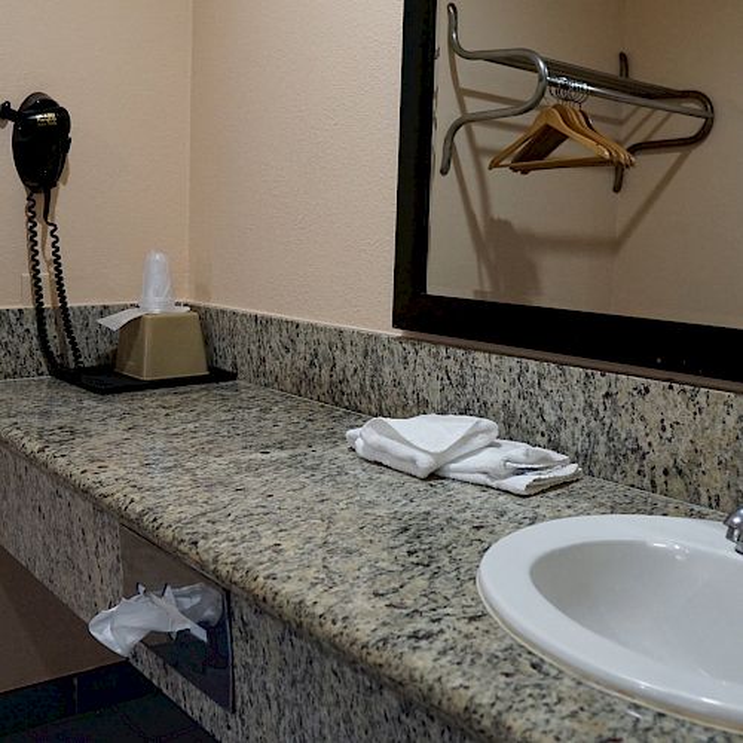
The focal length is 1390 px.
[request] Can you tell if the black plastic tray is closer to the camera than the white washcloth at [421, 440]?
[reply] No
[request] Need the closer of the beige tissue box and the spot at pixel [201, 522] to the camera.
[reply] The spot at pixel [201, 522]
[request] Where along the depth axis is the hair dryer coiled cord at [37, 281], counting from the camera? (Unit: meters)
[reply] 2.29 meters
[request] The spot at pixel [132, 124] vs the spot at pixel [586, 0], which is nearer the lens?
[reply] The spot at pixel [586, 0]
